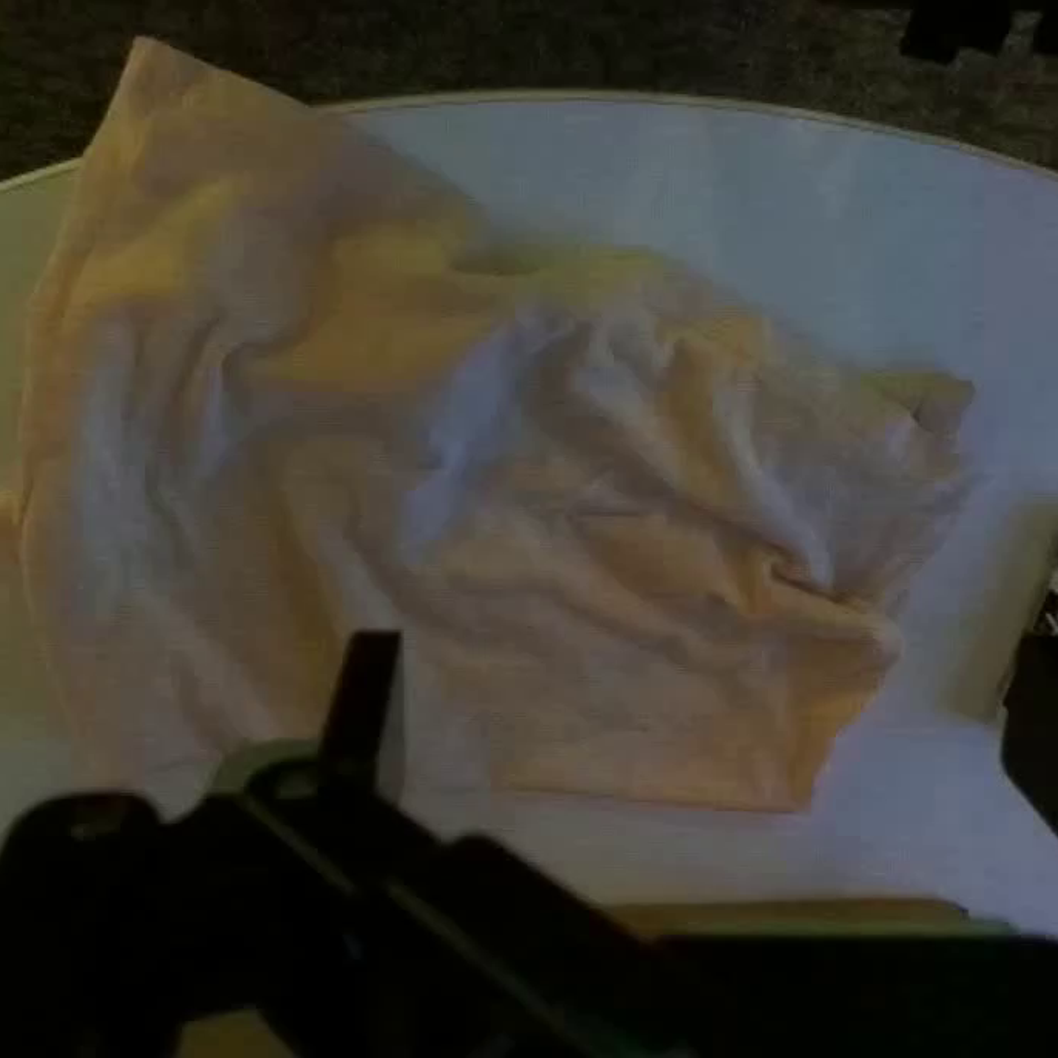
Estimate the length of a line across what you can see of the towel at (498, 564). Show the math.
Actual size ≈ 39.9 cm
Endpoints: (29, 366), (854, 715)
Apparent size = √((854 - 29)² + (715 - 366)²) = 896 px
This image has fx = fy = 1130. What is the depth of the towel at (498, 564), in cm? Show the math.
Distance = focal length · actual size / apparent size = 1130 · 39.9 / 896 = 50.3 cm
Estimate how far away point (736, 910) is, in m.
0.603
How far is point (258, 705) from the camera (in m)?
0.522
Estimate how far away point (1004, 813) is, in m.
0.591
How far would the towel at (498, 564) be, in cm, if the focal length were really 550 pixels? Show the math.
Distance = focal length · actual size / apparent size = 550 · 39.9 / 896 = 24.5 cm
